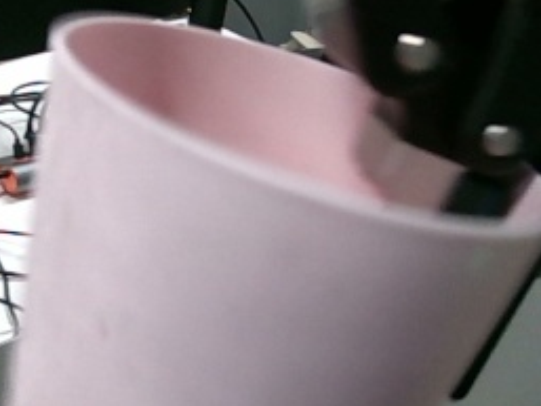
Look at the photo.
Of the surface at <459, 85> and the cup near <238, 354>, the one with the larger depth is the surface at <459, 85>.
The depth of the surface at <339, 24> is 114 millimeters.
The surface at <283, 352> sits 96 millimeters from the camera.
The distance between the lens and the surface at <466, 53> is 121 millimeters.
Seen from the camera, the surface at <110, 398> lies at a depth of 105 millimeters.
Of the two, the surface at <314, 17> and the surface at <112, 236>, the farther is the surface at <314, 17>.
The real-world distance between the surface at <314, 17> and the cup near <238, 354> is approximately 52 millimeters.
